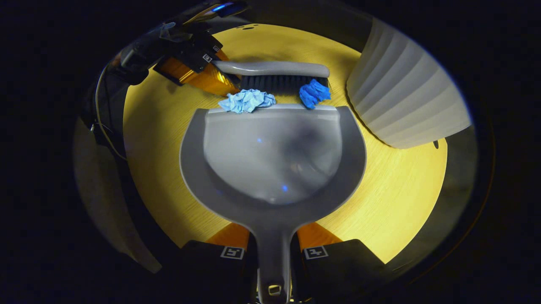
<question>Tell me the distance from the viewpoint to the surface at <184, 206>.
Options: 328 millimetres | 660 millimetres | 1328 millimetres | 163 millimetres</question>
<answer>163 millimetres</answer>
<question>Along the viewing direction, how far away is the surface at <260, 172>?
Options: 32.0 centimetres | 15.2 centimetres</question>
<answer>15.2 centimetres</answer>
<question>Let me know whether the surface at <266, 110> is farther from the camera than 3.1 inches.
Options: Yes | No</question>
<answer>Yes</answer>
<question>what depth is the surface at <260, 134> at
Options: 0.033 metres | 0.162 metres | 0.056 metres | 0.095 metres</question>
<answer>0.162 metres</answer>
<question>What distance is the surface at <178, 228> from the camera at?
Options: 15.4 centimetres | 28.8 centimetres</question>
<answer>15.4 centimetres</answer>
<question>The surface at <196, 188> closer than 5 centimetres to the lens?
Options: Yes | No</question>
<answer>No</answer>
